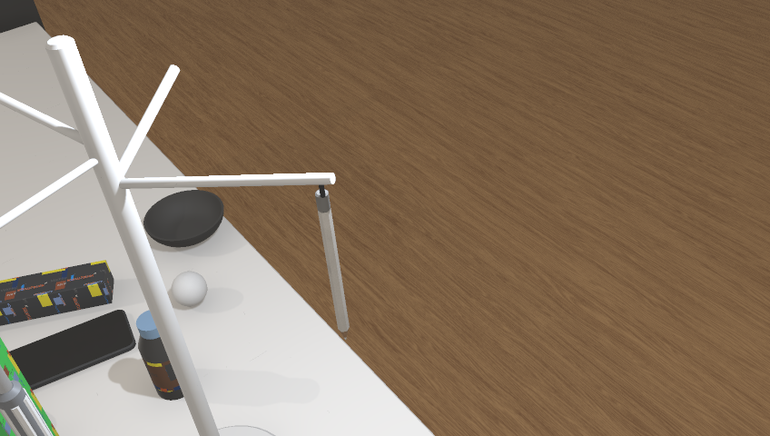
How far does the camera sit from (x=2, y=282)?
3.080 ft

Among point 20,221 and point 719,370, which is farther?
point 719,370

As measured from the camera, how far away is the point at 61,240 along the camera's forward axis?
1052mm

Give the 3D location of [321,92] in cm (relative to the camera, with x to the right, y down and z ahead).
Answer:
(-22.5, -44.9, 270.7)

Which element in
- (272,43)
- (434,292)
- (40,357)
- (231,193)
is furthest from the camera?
(272,43)

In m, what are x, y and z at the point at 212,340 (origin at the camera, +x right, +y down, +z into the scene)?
(-0.202, 0.143, 0.888)

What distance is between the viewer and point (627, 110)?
246.7 centimetres

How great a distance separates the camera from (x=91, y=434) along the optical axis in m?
0.799

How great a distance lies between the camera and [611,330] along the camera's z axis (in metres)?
1.764

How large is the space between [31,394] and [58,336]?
6.76 inches

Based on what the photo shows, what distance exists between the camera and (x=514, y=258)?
6.477 feet

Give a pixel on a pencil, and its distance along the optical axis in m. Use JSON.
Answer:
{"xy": [332, 262], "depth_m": 0.476}

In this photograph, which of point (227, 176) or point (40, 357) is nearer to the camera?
point (227, 176)

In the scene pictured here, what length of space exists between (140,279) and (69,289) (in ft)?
1.416

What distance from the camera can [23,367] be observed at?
0.867 meters

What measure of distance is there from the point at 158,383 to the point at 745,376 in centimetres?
132.4

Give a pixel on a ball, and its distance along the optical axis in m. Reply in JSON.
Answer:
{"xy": [189, 288], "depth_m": 0.906}

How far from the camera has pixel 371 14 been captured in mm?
3165

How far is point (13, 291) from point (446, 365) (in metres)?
1.023
